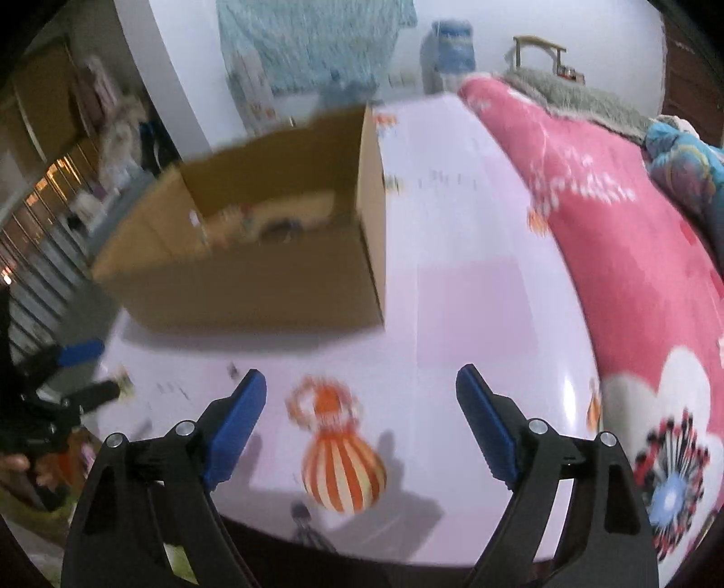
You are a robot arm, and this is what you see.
Between the box at (254, 289) and the surface at (341, 314), the distance is 6.5 centimetres.
The z-distance from the camera to the box at (254, 289) is 17.8 centimetres.
In camera coordinates, the table at (475, 316) has a depth of 20.3 centimetres.
From the lens, the surface at (301, 96) is about 156.1 centimetres away.
Looking through the camera, the surface at (341, 314) is about 20.2 centimetres away.
The camera sees the surface at (237, 256) at a depth of 14.9 centimetres.
The camera sees the surface at (411, 376) at a depth of 19.4 centimetres.
